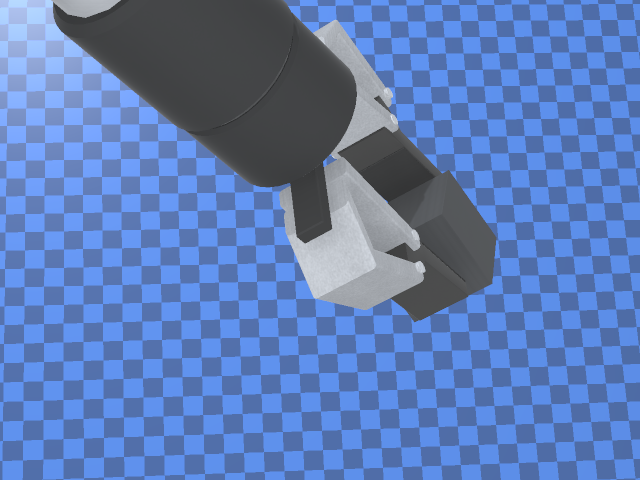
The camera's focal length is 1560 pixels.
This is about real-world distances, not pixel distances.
* **point (260, 37) → point (452, 471) length:** 0.355 meters.
* **point (326, 264) → point (281, 140) length:** 0.046 meters.
* **point (124, 35) → point (319, 191) length:** 0.093 meters.
* **camera depth of point (452, 471):** 0.802 meters.
* **point (319, 191) depth (from camera):** 0.541 meters.
